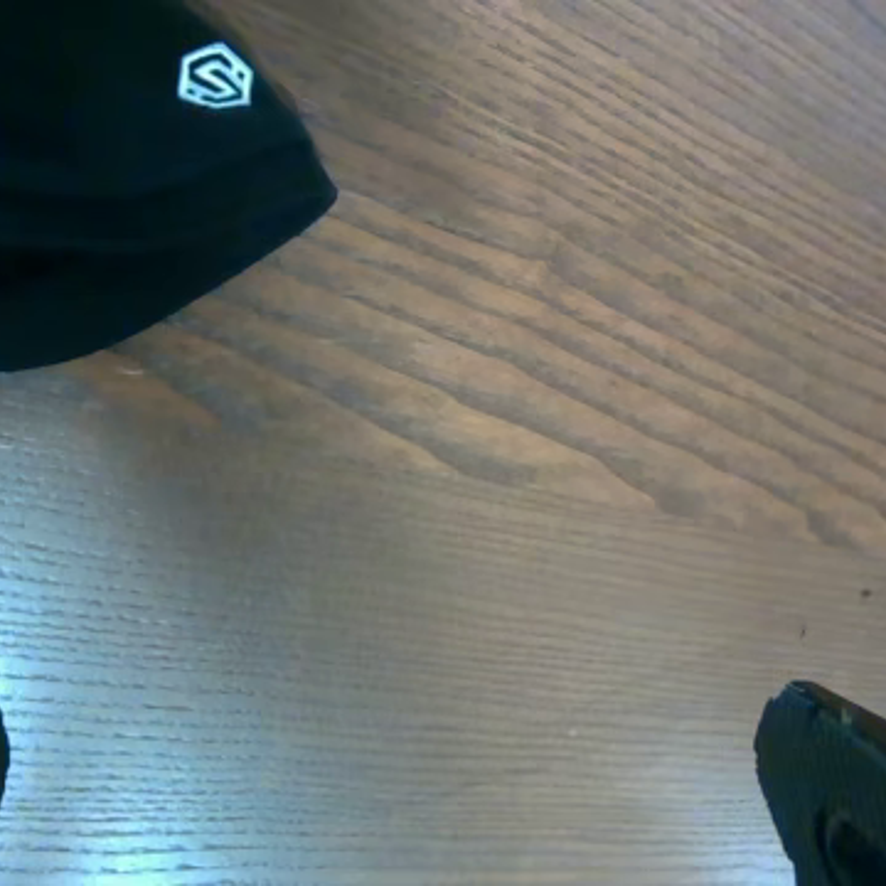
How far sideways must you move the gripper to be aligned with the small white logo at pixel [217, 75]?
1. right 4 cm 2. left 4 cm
2
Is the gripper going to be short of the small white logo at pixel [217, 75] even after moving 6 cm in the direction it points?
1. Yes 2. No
1
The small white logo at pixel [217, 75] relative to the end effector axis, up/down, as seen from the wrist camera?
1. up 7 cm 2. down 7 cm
1
